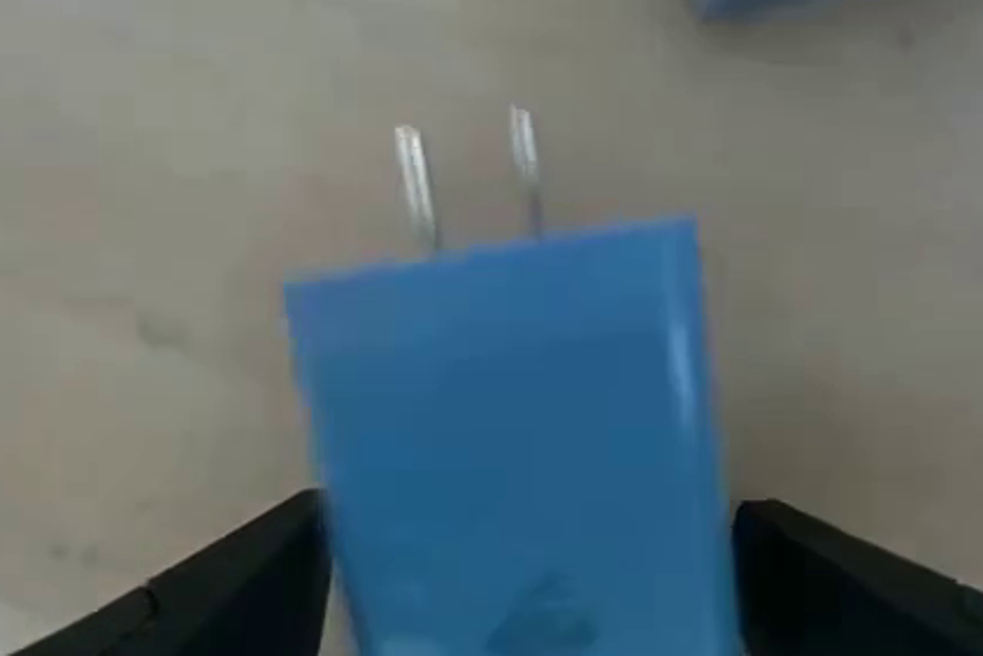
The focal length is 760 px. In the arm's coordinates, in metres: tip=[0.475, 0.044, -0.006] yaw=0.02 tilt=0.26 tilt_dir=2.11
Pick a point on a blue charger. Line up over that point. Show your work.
Blue charger: at (517, 482)
Spot straight below the gripper: (539, 520)
Gap right in the image ~ -0.003 m
Gap up in the image ~ 0.010 m
Image right, in the arm's axes = (cos(yaw), sin(yaw)) = (cos(0.02), sin(0.02)) = (1.000, 0.020)
Image up, in the arm's axes = (-sin(yaw), cos(yaw)) = (-0.020, 1.000)
Move = gap right * image right + gap up * image up = -0.003 * (1.000, 0.020) + 0.010 * (-0.020, 1.000) = (-0.003, 0.010) m
New position = tip + move = (0.475, 0.044) + (-0.003, 0.010) = (0.472, 0.054) m
Distance to move = sqrt((-0.003)**2 + 0.010**2) = 0.010 m
Lined up to begin with (within 0.02 m)? 0.010 < 0.02, so yes
